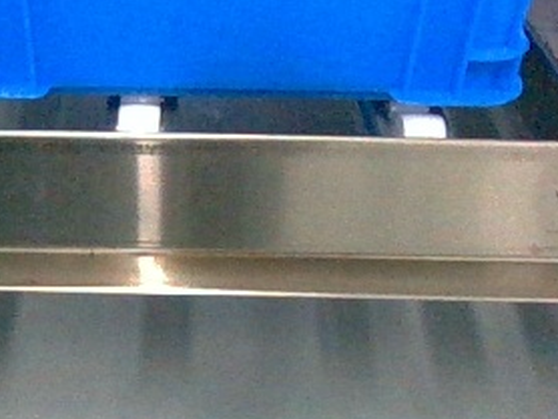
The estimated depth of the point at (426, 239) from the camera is 15 in.
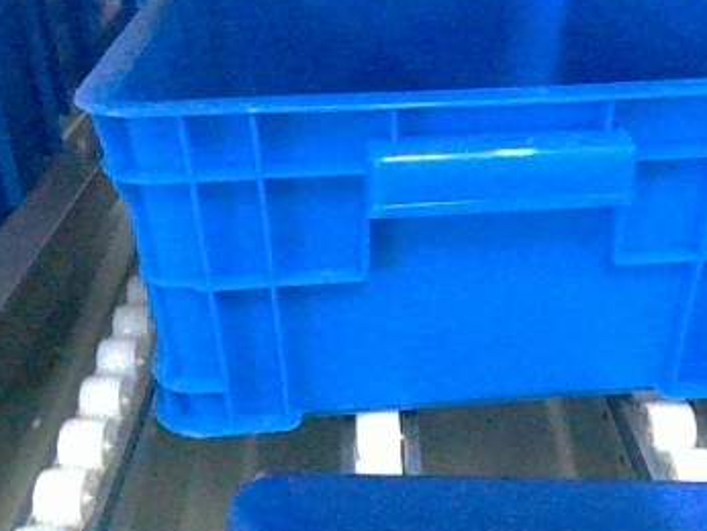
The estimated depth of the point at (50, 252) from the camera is 22 in.
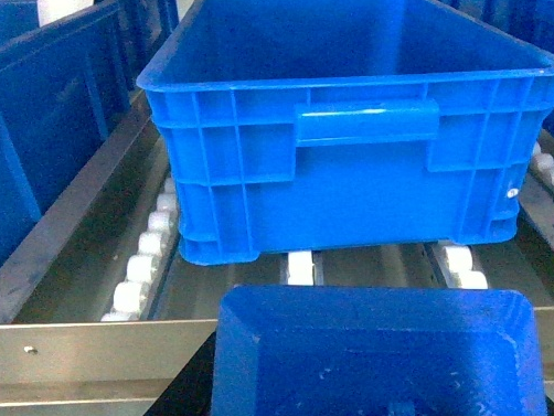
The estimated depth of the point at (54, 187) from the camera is 19 in.
